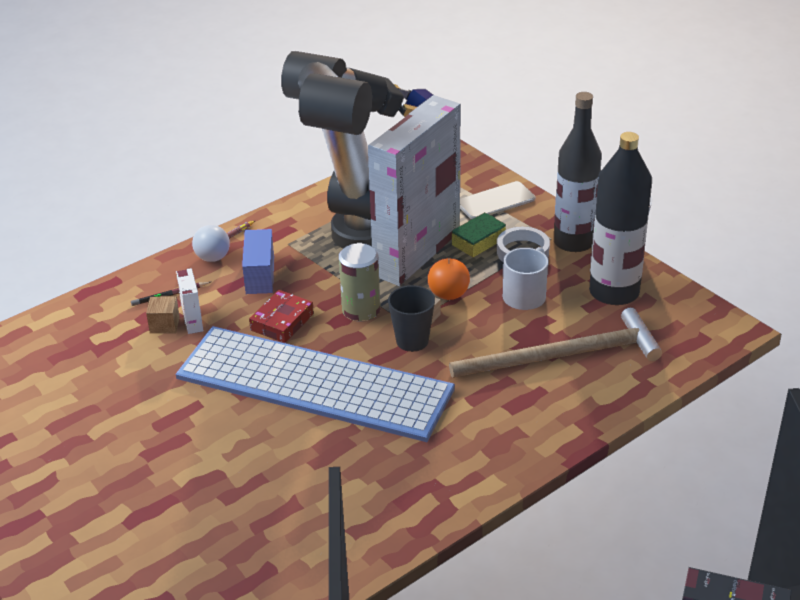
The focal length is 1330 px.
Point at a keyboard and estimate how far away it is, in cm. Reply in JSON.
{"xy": [318, 383], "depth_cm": 212.2}
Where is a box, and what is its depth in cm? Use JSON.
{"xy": [281, 316], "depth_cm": 224.0}
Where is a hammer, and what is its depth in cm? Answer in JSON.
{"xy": [565, 348], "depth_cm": 216.9}
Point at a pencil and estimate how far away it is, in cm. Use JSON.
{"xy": [163, 294], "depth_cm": 232.7}
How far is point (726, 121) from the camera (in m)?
4.073
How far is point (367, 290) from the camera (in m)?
2.224
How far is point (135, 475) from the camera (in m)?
1.993
